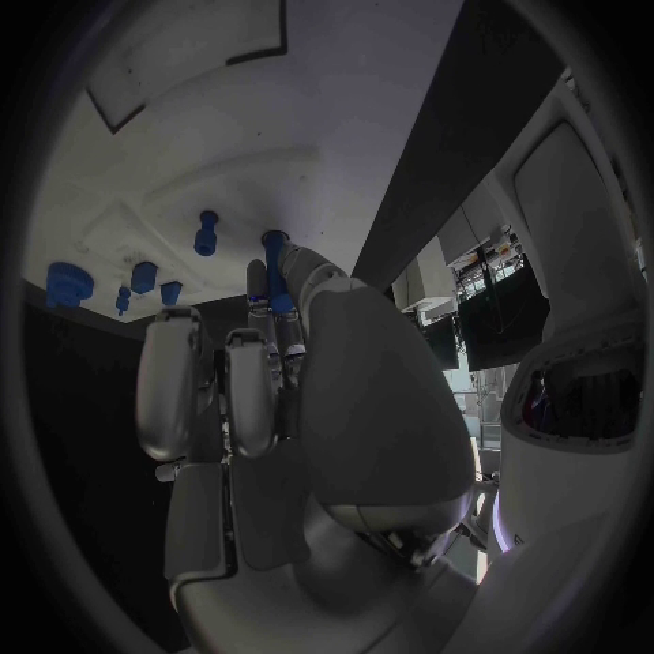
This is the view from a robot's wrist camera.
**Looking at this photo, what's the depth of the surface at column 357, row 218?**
140 mm

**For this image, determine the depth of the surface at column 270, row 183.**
89 mm

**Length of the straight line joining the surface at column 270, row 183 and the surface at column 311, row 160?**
25 mm

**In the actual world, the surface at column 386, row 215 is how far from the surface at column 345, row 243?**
44 mm

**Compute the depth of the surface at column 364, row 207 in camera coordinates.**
129 mm

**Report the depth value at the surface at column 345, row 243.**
170 mm

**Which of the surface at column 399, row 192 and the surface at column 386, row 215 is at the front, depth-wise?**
the surface at column 399, row 192

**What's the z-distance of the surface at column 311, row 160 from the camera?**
84 mm

